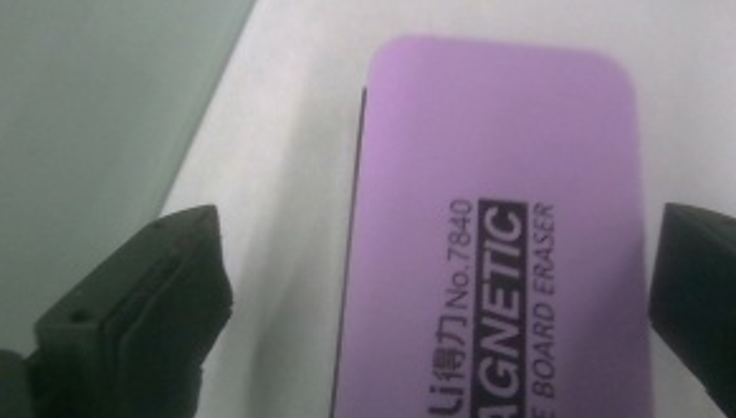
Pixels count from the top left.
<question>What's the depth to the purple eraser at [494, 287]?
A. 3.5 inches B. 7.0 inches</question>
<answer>A.</answer>
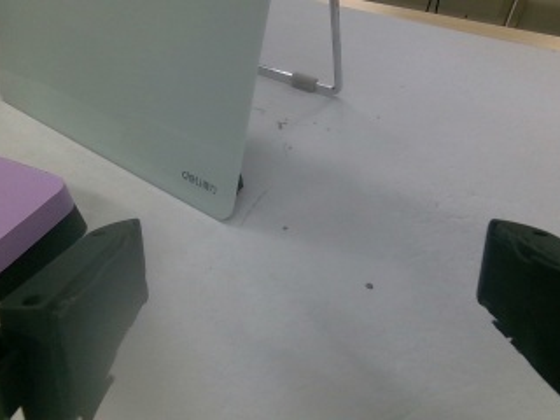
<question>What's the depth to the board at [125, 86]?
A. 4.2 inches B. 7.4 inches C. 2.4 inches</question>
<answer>B.</answer>
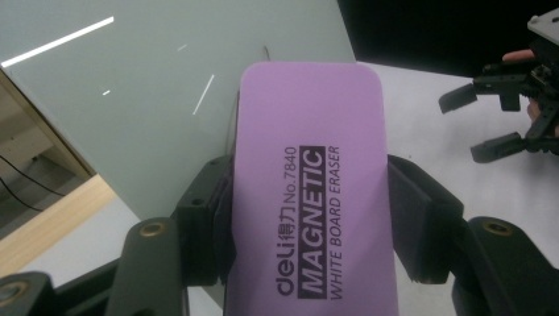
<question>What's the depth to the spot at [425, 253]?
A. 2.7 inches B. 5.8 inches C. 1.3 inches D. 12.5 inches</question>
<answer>A.</answer>
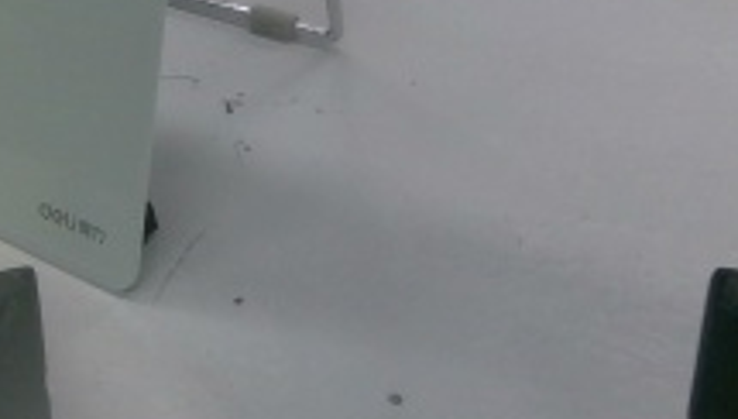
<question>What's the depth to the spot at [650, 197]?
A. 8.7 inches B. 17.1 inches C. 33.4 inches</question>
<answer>A.</answer>
